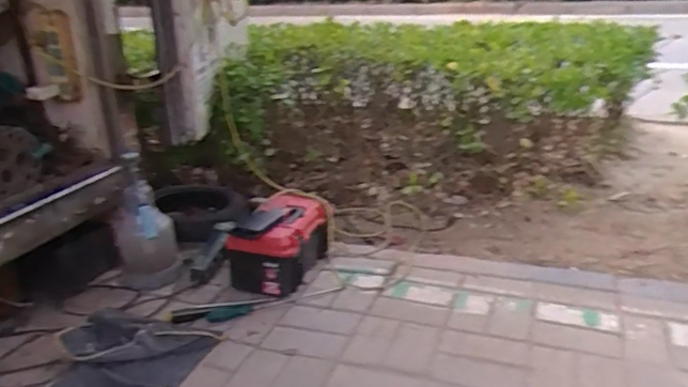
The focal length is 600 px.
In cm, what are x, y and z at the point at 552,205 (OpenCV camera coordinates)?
(71.3, 4.2, 205.2)

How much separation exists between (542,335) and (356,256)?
611 mm

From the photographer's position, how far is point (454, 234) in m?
1.933

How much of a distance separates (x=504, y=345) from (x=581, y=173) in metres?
1.089

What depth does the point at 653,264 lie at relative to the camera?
1.698m

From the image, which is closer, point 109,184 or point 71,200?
point 71,200

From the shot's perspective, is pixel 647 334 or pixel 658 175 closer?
pixel 647 334

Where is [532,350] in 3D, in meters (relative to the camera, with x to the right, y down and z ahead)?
(0.417, 0.346, 1.328)

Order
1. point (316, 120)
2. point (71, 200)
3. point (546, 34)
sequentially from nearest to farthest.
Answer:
point (71, 200)
point (316, 120)
point (546, 34)

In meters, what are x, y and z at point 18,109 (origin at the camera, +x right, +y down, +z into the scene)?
(-0.796, -0.205, 1.471)

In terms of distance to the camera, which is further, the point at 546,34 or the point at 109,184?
the point at 546,34

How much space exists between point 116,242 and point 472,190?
4.002 ft

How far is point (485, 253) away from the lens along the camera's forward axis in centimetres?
177.6

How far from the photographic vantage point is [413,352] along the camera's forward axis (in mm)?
1347

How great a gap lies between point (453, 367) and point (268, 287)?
52.4cm

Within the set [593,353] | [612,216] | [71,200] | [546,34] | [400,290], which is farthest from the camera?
[546,34]

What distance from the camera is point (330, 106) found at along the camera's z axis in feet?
7.251

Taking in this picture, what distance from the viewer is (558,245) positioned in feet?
6.032

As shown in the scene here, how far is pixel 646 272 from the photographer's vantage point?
1646mm

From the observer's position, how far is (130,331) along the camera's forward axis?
1377 millimetres

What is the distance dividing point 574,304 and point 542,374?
30.3 cm

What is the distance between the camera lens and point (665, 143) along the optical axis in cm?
263.5

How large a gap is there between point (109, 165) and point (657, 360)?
139.3 cm
